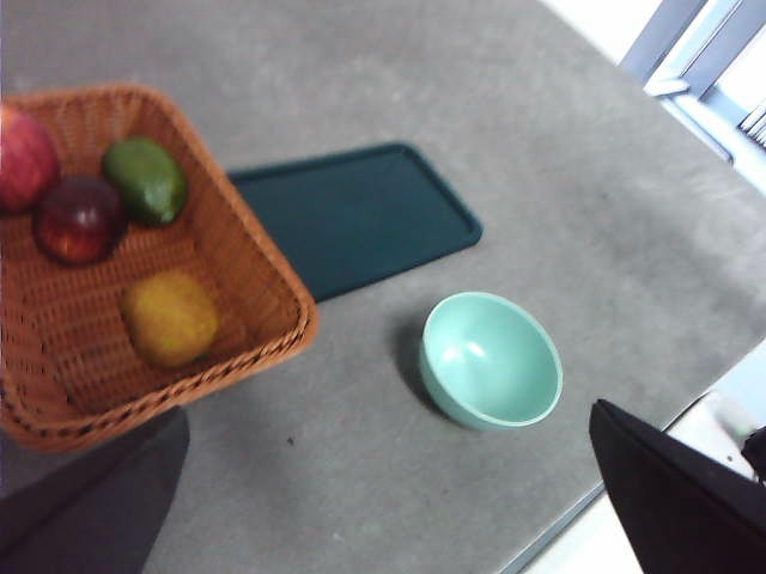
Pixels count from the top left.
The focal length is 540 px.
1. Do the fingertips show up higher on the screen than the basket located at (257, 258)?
No.
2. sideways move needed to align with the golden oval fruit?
Measured sideways from the fingers, the position of the golden oval fruit is 14.9 cm left.
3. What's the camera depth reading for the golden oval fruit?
The golden oval fruit appears at a camera distance of 36.0 cm.
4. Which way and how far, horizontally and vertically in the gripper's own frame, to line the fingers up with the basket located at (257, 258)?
The alignment correction needed for the basket located at (257, 258) in the gripper frame is 10.3 cm left and 5.2 cm down.
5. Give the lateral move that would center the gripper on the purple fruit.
The lateral offset of the purple fruit from the gripper fingertips is 21.5 cm left.
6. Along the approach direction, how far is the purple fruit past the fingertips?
The axial distance from the jaws to the purple fruit is 26.1 cm.
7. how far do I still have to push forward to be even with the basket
Only counting the approach direction, the basket is forward of the fingertip plane by 28.8 cm.
